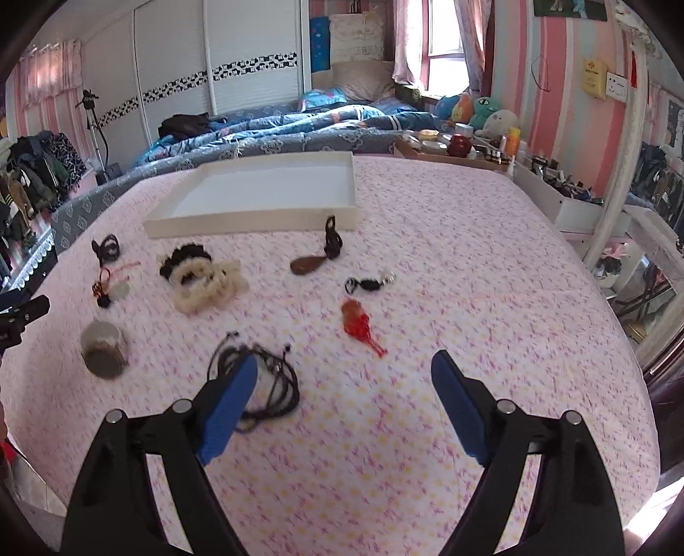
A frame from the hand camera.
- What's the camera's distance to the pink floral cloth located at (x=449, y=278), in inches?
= 10.7
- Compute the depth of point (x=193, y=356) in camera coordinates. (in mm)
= 201
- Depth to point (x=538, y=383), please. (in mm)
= 173
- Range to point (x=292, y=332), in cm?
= 22.4
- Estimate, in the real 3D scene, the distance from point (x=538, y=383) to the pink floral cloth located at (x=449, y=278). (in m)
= 0.147
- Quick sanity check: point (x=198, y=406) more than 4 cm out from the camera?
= Yep.
